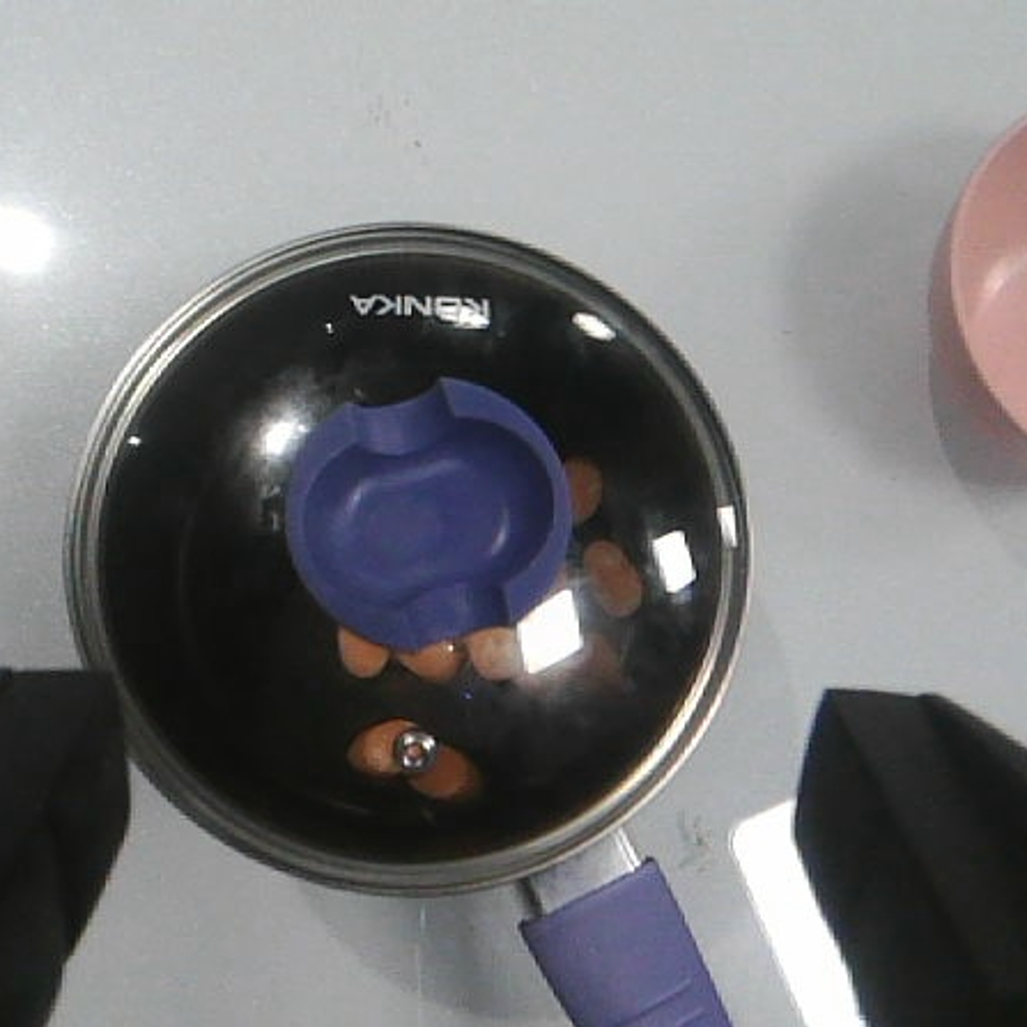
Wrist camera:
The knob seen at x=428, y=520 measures 60 millimeters across.
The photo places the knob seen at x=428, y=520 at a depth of 245 millimeters.
